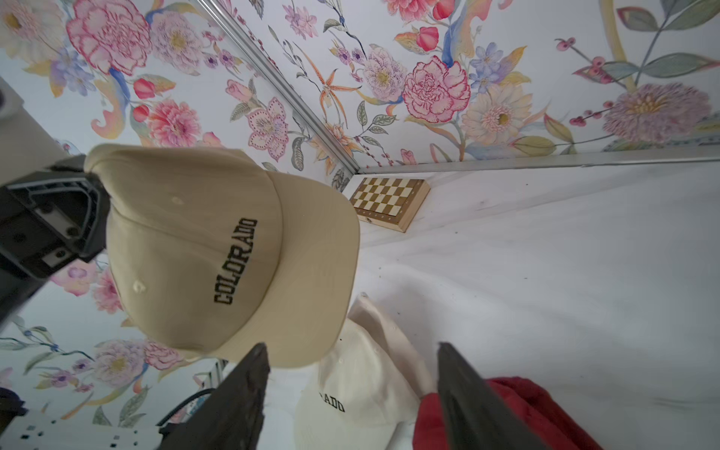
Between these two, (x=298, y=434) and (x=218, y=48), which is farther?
(x=218, y=48)

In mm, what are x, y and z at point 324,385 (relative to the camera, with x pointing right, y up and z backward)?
(-39, -225, -358)

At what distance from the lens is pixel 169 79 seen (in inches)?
25.78

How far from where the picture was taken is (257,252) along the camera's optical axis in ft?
0.644

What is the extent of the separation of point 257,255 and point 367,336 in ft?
0.663

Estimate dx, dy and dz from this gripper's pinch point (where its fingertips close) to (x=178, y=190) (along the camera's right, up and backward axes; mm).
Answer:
(-127, 68, -88)

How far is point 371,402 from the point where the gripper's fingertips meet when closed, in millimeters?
287

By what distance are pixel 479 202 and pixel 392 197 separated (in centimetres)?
19.7

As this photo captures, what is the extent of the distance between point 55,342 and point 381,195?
2.744 feet

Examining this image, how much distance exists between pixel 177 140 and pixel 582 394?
891 mm

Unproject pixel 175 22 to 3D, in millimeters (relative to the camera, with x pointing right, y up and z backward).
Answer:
(-455, 466, -649)

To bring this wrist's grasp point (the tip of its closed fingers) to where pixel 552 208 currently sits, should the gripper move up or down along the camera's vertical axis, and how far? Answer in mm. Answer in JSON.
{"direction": "up", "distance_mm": 60}

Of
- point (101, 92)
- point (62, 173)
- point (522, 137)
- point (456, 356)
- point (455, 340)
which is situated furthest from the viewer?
point (101, 92)

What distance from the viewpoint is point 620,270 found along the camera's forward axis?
0.923ft

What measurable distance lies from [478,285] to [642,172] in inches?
9.59

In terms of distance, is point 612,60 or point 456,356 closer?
point 456,356

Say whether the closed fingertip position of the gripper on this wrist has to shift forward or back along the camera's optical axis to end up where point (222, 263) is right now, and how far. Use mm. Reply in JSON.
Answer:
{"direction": "forward", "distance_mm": 87}

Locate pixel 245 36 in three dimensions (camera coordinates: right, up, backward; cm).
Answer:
(-30.1, 47.6, -71.6)

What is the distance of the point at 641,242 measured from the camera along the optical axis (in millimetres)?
283

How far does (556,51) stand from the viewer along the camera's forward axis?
0.341m

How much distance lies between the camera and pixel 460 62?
42.5 centimetres

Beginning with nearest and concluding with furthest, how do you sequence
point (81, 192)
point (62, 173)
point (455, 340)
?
point (62, 173)
point (81, 192)
point (455, 340)

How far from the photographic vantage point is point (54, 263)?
199mm

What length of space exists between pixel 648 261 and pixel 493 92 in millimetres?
302

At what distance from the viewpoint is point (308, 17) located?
54.3 centimetres

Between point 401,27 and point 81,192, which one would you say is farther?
point 401,27

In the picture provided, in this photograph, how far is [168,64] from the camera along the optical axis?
650 millimetres
